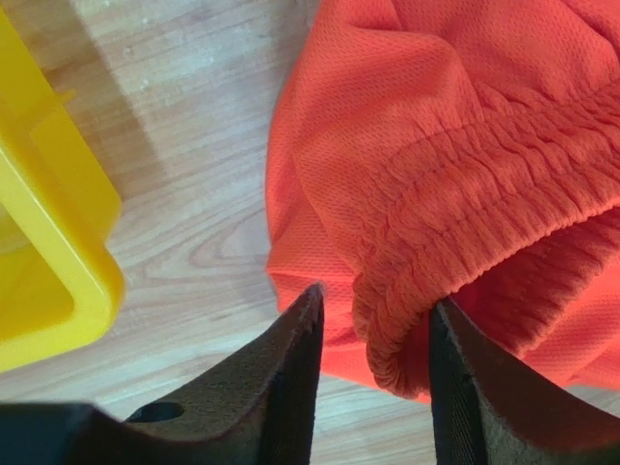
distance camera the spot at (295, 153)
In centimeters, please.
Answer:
About 17.4 centimeters
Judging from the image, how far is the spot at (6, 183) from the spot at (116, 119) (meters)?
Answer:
About 0.063 meters
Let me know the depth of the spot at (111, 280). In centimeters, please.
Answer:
About 18.1 centimeters
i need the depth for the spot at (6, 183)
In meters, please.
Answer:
About 0.160 meters
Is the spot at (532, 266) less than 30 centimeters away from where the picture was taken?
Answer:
Yes
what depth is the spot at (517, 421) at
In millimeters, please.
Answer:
About 68 millimeters
